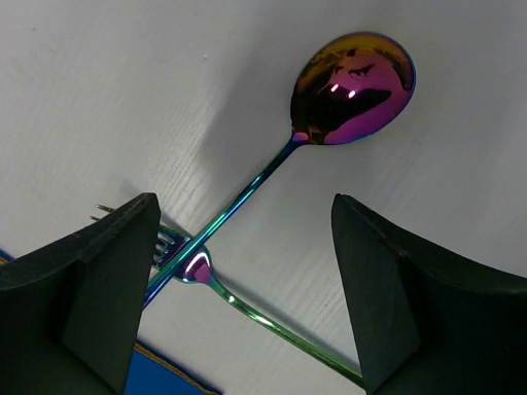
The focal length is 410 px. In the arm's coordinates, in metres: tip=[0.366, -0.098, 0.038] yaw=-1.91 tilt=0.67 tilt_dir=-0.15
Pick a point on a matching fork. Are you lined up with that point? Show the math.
Matching fork: pixel (231, 296)
Going straight down, the gripper lands at: (256, 177)
Offset right in the image: about -0.013 m
Offset up in the image: about -0.060 m
Image right, in the arm's axes = (cos(yaw), sin(yaw)) = (cos(-1.91), sin(-1.91)) = (-0.333, -0.943)
Image up, in the arm's axes = (-sin(yaw), cos(yaw)) = (0.943, -0.333)
Move = offset right * image right + offset up * image up = -0.013 * (-0.333, -0.943) + (-0.060) * (0.943, -0.333) = (-0.052, 0.032) m
Target = tip + move = (0.366, -0.098) + (-0.052, 0.032) = (0.314, -0.066) m
Distance to move = sqrt((-0.052)^2 + 0.032^2) = 0.061 m
Lined up (within 0.02 m)? 0.061 >= 0.02, so no
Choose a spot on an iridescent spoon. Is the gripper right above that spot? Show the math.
Iridescent spoon: pixel (352, 99)
Going straight down, the gripper lands at: (256, 177)
Offset right in the image: about 0.039 m
Offset up in the image: about 0.037 m
Image right, in the arm's axes = (cos(yaw), sin(yaw)) = (cos(-1.91), sin(-1.91)) = (-0.333, -0.943)
Image up, in the arm's axes = (-sin(yaw), cos(yaw)) = (0.943, -0.333)
Move = offset right * image right + offset up * image up = 0.039 * (-0.333, -0.943) + 0.037 * (0.943, -0.333) = (0.022, -0.049) m
Target = tip + move = (0.366, -0.098) + (0.022, -0.049) = (0.388, -0.147) m
Distance to move = sqrt(0.022^2 + (-0.049)^2) = 0.054 m
Lined up (within 0.02 m)? 0.054 >= 0.02, so no
